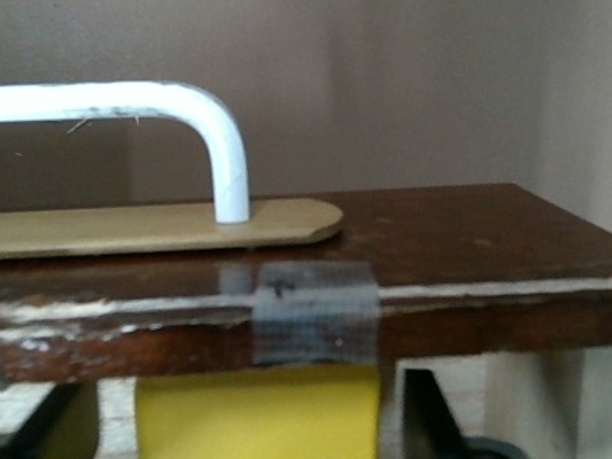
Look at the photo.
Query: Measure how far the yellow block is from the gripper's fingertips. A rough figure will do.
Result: 0.03 metres
